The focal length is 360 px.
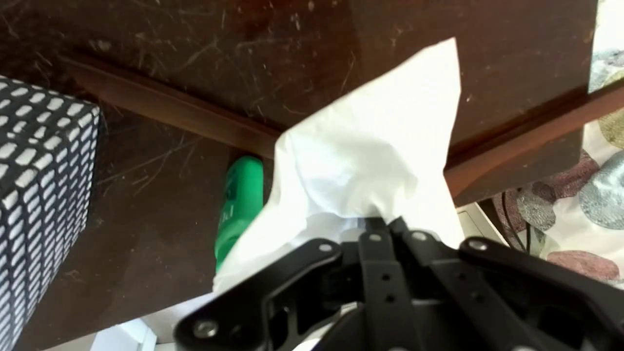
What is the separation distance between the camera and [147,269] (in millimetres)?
315

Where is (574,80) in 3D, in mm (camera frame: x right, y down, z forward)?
(189, -71, 261)

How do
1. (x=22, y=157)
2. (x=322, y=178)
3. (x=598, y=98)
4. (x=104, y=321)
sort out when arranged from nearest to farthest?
1. (x=322, y=178)
2. (x=22, y=157)
3. (x=598, y=98)
4. (x=104, y=321)

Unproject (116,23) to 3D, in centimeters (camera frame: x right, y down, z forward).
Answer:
(-11.4, -8.9, 20.5)

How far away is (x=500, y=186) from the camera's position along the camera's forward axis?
313 millimetres

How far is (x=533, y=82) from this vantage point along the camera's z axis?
0.848 feet

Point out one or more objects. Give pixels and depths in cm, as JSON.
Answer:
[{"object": "tissue", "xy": [356, 136], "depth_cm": 13.5}]

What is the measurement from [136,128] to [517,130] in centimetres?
27.9

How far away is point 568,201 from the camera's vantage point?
2.117ft

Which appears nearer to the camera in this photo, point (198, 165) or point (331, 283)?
point (331, 283)

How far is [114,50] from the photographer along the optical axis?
213mm

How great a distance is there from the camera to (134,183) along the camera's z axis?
0.264 metres

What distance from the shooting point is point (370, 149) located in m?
0.137

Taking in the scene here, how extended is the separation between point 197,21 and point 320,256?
16.6cm

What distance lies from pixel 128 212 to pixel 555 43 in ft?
1.088

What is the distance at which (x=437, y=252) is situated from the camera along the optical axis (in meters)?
0.117

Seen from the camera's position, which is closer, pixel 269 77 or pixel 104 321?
pixel 269 77

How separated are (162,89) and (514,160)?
0.895 ft
